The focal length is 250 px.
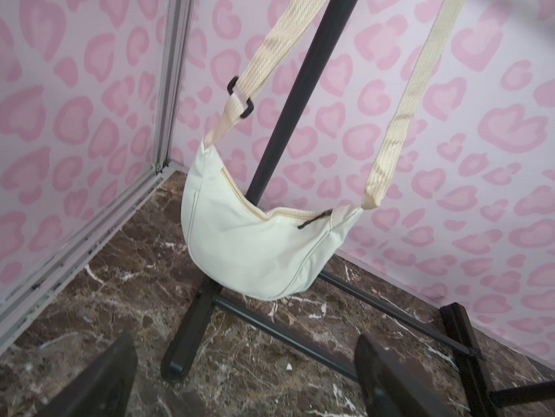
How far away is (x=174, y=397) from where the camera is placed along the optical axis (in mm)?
314

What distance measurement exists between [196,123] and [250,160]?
0.499 feet

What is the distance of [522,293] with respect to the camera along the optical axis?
0.645 metres

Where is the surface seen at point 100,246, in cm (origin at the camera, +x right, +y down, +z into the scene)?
(-31.1, 6.2, 39.2)

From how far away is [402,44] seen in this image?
1.388 ft

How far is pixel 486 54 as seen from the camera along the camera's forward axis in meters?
0.417

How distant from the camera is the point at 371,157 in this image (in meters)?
0.534

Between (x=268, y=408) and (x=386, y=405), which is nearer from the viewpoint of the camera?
(x=386, y=405)

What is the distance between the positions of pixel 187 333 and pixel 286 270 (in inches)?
6.64

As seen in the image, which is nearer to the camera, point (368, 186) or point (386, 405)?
point (386, 405)

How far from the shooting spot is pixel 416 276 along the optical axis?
679 millimetres

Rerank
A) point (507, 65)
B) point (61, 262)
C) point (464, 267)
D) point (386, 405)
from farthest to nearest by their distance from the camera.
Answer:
point (464, 267) > point (507, 65) > point (61, 262) > point (386, 405)

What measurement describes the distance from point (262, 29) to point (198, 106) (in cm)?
19.9

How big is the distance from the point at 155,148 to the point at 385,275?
0.647 m

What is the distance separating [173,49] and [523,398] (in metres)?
0.840

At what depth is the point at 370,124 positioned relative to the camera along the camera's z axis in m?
0.496

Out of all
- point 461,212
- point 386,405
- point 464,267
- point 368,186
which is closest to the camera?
point 386,405

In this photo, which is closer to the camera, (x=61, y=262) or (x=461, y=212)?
(x=61, y=262)

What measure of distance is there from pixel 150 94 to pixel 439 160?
1.883 feet

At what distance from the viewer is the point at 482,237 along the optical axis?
0.583 m

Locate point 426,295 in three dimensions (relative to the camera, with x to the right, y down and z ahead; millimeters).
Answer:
(377, 209, 692)

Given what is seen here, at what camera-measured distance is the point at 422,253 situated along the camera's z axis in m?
0.633

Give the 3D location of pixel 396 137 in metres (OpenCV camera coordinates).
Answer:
(0.118, -0.067, 0.266)
